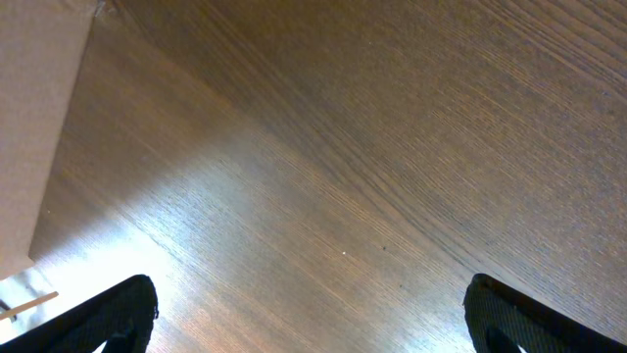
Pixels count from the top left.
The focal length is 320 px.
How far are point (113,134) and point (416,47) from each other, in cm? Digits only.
32.8
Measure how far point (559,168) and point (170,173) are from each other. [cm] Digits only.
35.5
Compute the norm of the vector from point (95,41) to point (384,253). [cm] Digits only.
36.2
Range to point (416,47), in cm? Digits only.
24.2
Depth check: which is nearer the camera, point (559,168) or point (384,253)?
point (559,168)
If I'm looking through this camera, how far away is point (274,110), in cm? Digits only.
28.8
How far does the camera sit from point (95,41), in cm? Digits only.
32.7
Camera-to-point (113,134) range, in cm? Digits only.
35.3
